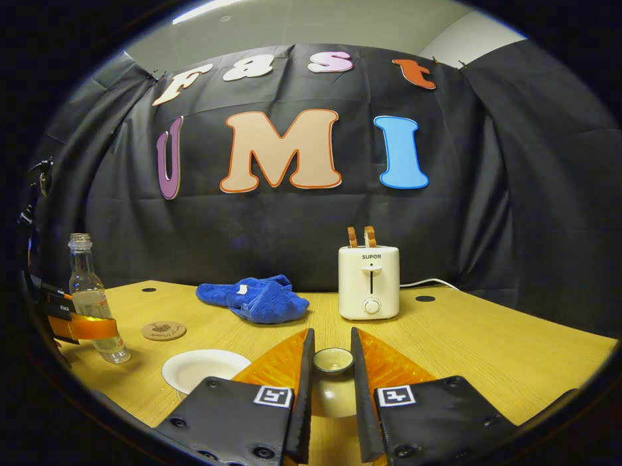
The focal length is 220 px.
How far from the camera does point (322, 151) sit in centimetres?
63.5

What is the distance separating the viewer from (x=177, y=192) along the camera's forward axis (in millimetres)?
577

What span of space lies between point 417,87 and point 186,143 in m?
0.963

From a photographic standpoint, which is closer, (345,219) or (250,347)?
(250,347)

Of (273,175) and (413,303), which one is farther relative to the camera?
(273,175)

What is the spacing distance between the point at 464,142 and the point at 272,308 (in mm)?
846

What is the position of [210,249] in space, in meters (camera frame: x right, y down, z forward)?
(-0.346, 0.062, 0.669)

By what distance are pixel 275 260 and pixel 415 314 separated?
0.453 m

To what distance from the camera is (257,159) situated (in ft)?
2.063

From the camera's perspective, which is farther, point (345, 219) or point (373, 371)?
point (345, 219)

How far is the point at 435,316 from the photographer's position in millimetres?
372

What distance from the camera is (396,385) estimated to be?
6.5cm

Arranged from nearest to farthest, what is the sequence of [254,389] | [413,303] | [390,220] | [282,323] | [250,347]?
[254,389], [250,347], [282,323], [413,303], [390,220]

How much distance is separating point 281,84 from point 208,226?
0.669m

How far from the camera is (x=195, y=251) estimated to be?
669 mm

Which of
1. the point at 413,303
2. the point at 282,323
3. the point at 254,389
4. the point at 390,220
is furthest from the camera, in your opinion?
the point at 390,220

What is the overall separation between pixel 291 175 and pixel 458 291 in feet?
2.204

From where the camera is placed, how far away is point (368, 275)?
408 millimetres

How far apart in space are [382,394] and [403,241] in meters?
0.620

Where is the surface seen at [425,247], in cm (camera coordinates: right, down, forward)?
(36.3, 5.3, 60.4)

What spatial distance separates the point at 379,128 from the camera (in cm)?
62.7

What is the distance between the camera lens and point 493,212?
0.496 metres

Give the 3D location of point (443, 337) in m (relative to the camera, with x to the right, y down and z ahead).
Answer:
(0.222, 0.205, 0.272)
